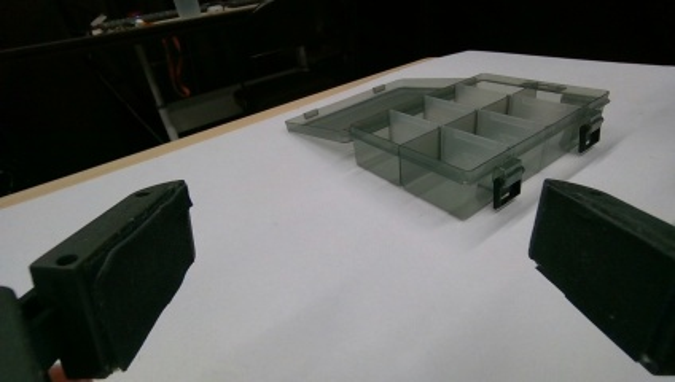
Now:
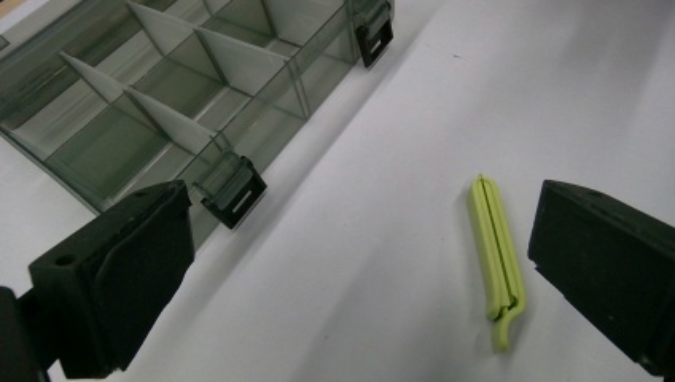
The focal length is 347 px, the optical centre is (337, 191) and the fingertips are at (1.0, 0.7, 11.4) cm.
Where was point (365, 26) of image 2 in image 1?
[589, 124]
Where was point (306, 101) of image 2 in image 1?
[543, 158]
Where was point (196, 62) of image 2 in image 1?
[467, 128]
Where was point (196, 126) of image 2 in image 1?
[495, 142]
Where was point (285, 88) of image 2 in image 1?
[541, 141]
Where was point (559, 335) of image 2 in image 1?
out of view
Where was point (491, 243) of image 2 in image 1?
out of view
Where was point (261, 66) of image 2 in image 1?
[519, 132]
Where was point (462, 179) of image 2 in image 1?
out of view
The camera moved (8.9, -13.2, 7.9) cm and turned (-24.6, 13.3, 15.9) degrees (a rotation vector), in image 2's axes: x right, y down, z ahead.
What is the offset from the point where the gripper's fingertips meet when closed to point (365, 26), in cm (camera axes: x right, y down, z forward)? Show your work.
In image 1: (589, 124)
Lens distortion: small
Corrected for the turn = (589, 124) rotated by (24.6, -13.3, -15.9) degrees = (473, -101)
Parallax in y = -101 − 26 = -127 px
Pixels from centre = -101 − 191 = -292 px
Depth = (focal length × move down − pixels from centre × move ahead) ÷ parallax = (347 × (-13.2) − (-292) × 7.9) ÷ (-127) = (-4580.4 − (-2306.8)) ÷ (-127) = -2273.6 ÷ (-127) = 17.9 cm
Right of the camera = (x − centre x) × depth ÷ focal length = (365 − 337) × 17.9 ÷ 347 = 1.4 cm
Down from the camera = (y − centre y) × depth ÷ focal length = (26 − 191) × 17.9 ÷ 347 = -8.5 cm
Offset = (right, down, depth) − fingertips = (1.4, -8.5, 17.9) − (1.0, 0.7, 11.4) = (0.4, -9.2, 6.5) cm
Between the fingers? no
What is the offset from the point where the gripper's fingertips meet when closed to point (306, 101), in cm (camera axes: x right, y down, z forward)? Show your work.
In image 1: (543, 158)
Lens distortion: small
Corrected for the turn = (543, 158) rotated by (24.6, -13.3, -15.9) degrees = (432, -47)
Parallax in y = -47 − 101 = -148 px
Pixels from centre = -47 − 191 = -238 px
Depth = (focal length × move down − pixels from centre × move ahead) ÷ parallax = (347 × (-13.2) − (-238) × 7.9) ÷ (-148) = (-4580.4 − (-1880.2)) ÷ (-148) = -2700.2 ÷ (-148) = 18.2 cm
Right of the camera = (x − centre x) × depth ÷ focal length = (306 − 337) × 18.2 ÷ 347 = -1.6 cm
Down from the camera = (y − centre y) × depth ÷ focal length = (101 − 191) × 18.2 ÷ 347 = -4.7 cm
Offset = (right, down, depth) − fingertips = (-1.6, -4.7, 18.2) − (1.0, 0.7, 11.4) = (-2.6, -5.4, 6.8) cm
Between the fingers? no
